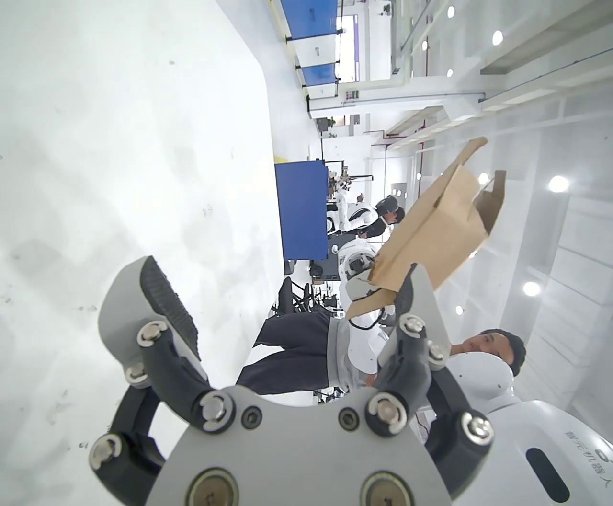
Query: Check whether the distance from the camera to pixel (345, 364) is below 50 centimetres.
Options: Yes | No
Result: No
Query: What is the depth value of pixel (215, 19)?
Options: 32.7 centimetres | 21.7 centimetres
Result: 32.7 centimetres
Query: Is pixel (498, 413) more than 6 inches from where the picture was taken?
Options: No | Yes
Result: Yes
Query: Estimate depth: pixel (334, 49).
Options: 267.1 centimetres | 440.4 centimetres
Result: 440.4 centimetres
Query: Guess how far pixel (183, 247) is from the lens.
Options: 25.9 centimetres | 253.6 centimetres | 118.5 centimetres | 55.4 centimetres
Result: 25.9 centimetres
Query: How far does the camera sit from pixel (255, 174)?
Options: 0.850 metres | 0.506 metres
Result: 0.506 metres
